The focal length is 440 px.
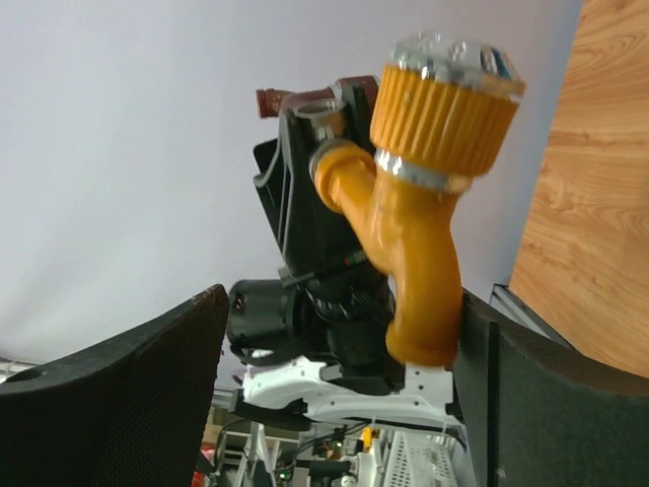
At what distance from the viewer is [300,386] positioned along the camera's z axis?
1.529 feet

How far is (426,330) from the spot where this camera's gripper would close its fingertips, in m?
0.040

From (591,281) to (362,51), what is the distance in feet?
1.559

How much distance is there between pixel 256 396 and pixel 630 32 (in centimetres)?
62.2

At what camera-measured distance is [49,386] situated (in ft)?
0.228

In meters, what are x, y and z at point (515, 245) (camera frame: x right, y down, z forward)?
(0.341, 0.003, 0.751)

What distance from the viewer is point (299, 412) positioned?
1.808 ft

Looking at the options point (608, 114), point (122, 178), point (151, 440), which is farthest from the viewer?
point (122, 178)

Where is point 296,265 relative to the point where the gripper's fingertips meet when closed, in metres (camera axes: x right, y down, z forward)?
(-0.019, -0.007, 0.078)

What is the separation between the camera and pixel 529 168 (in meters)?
0.708

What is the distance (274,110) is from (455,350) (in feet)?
0.749

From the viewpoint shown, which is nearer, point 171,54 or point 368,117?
point 368,117

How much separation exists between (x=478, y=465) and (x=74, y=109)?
80.3 cm

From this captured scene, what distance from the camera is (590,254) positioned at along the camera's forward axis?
0.509 m

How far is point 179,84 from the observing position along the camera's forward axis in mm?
710

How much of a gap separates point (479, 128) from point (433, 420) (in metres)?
0.453

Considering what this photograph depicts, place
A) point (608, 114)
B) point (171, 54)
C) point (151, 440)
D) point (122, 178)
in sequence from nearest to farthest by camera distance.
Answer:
point (151, 440) → point (608, 114) → point (171, 54) → point (122, 178)

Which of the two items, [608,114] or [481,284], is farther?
[481,284]

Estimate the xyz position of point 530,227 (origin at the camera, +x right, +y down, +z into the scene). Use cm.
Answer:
(33.2, -2.5, 67.6)

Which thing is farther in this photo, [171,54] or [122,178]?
[122,178]

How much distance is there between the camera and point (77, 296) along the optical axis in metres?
0.808

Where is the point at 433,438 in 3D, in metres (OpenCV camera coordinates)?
(0.221, 0.394, 0.865)

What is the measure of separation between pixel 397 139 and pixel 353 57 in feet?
2.097

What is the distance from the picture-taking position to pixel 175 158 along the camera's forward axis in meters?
0.740

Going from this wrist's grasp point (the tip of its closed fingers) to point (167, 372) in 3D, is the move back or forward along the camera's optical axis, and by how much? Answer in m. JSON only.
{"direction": "back", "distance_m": 0.048}

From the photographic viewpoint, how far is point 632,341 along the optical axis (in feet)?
1.373

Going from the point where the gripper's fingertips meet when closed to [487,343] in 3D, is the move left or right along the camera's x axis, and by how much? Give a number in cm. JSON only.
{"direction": "right", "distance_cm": 3.3}
